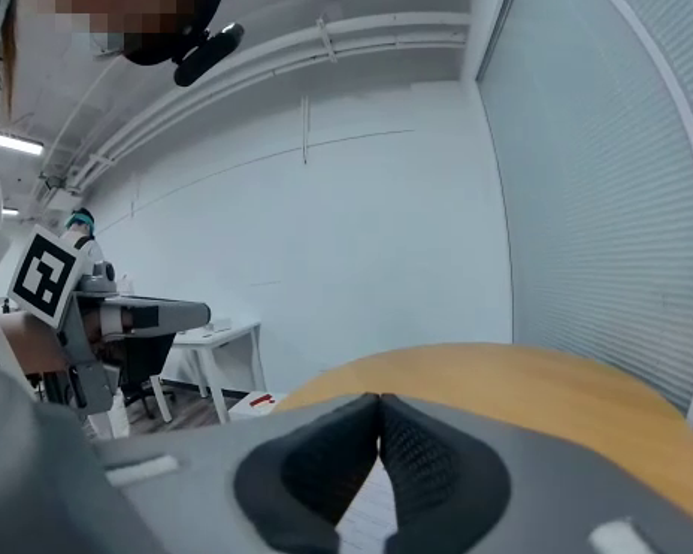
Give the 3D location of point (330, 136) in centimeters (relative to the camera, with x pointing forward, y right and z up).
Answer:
(176.2, -16.0, 119.6)

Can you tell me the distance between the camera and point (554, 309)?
748 millimetres

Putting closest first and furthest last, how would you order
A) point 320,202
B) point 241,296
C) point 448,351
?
point 448,351, point 320,202, point 241,296

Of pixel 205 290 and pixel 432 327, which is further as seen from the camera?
pixel 205 290

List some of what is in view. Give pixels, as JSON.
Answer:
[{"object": "page", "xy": [369, 530]}]

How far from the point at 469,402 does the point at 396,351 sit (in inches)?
17.61

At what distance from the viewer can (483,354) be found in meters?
0.700

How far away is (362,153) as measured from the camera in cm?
169.7

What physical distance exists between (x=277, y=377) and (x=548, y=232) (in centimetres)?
219.8

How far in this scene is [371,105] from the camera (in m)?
1.680

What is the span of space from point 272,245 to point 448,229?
142.4cm

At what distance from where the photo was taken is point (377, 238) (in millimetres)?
1670

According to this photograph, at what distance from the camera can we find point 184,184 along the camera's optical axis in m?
2.173

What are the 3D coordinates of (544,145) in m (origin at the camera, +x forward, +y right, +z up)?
(0.687, 0.855, 0.605)

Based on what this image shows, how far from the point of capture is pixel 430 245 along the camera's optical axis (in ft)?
5.159

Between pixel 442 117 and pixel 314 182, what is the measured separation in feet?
3.953

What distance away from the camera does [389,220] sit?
164.7cm

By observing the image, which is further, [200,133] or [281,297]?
[200,133]
